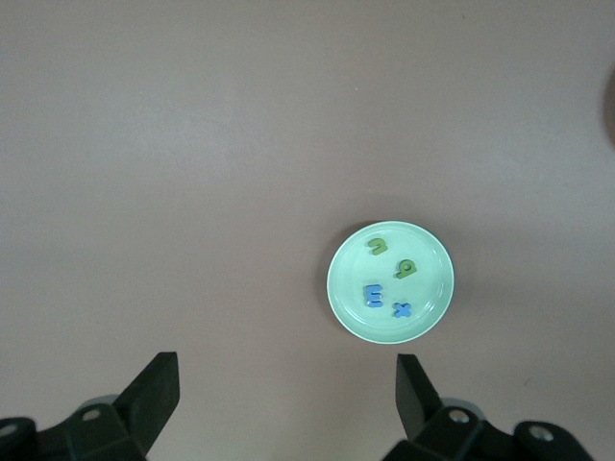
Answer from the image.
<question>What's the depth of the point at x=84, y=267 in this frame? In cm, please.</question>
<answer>60.3 centimetres</answer>
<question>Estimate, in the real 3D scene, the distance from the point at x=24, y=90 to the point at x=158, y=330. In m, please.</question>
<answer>0.424 metres</answer>
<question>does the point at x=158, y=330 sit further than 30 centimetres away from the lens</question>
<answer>yes</answer>
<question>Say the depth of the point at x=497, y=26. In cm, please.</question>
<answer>55.1 centimetres</answer>
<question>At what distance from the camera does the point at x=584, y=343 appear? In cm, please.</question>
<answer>62.9 centimetres</answer>
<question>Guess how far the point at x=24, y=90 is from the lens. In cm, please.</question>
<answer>56.1 centimetres</answer>
